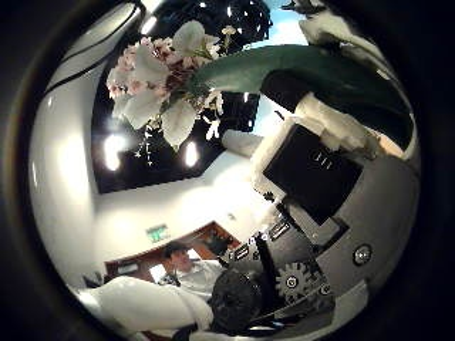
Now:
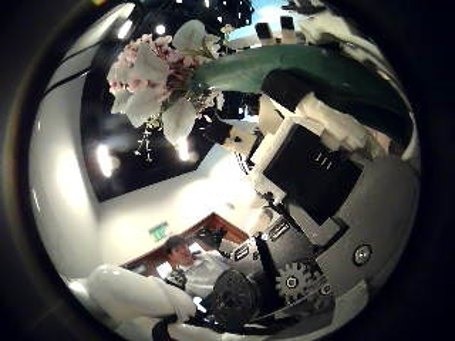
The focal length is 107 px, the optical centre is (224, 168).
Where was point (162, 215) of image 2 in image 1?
[162, 217]
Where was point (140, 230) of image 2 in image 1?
[137, 229]
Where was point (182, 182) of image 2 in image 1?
[184, 187]
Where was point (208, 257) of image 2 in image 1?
[206, 266]
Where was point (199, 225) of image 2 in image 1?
[198, 232]
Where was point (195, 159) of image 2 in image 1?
[197, 166]
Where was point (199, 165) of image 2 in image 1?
[203, 173]
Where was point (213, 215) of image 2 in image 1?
[213, 224]
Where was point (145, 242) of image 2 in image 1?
[142, 241]
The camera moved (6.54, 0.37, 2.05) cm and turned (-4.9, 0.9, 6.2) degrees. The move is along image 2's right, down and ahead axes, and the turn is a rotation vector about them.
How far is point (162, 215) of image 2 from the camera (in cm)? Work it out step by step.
In image 1: (162, 217)
Lens distortion: too large to triangulate
Depth by eye: about 159.1 cm
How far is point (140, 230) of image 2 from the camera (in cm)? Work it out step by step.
In image 1: (137, 229)
Lens distortion: too large to triangulate
Depth by eye: about 122.2 cm
